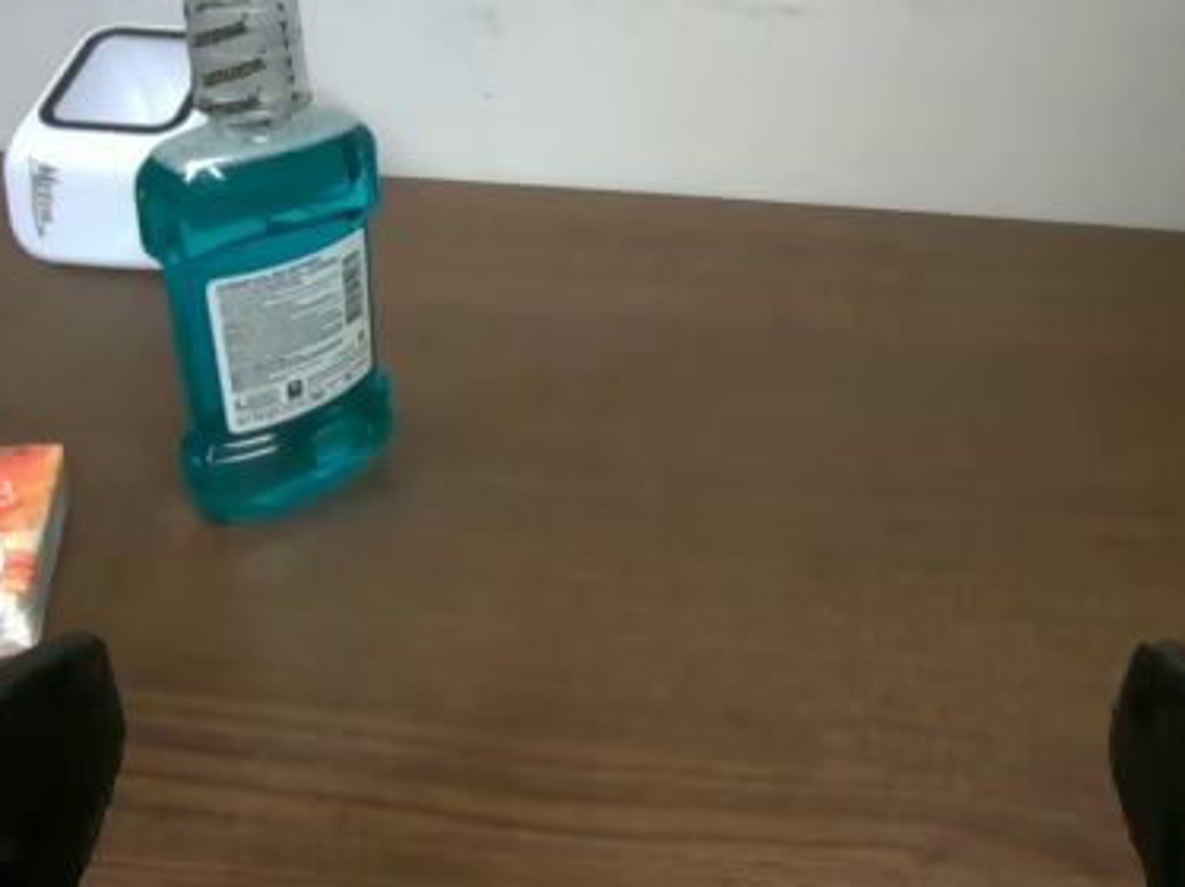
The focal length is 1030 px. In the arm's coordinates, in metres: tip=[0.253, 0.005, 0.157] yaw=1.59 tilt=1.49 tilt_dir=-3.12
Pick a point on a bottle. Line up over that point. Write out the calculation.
Bottle: pixel (258, 188)
Going straight down, the gripper lands: below the picture
Gap right in the picture ~ -0.105 m
Gap up in the picture ~ 0.218 m
Picture right, in the arm's axes = (cos(yaw), sin(yaw)) = (cos(1.59), sin(1.59)) = (-0.019, 1.000)
Picture up, in the arm's axes = (-sin(yaw), cos(yaw)) = (-1.000, -0.019)
Move = gap right * picture right + gap up * picture up = -0.105 * (-0.019, 1.000) + 0.218 * (-1.000, -0.019) = (-0.216, -0.109) m
New position = tip + move = (0.253, 0.005) + (-0.216, -0.109) = (0.037, -0.104) m
Length of the move = sqrt((-0.216)**2 + (-0.109)**2) = 0.242 m
Lined up before the move (within 0.02 m)? 0.242 >= 0.02, so no
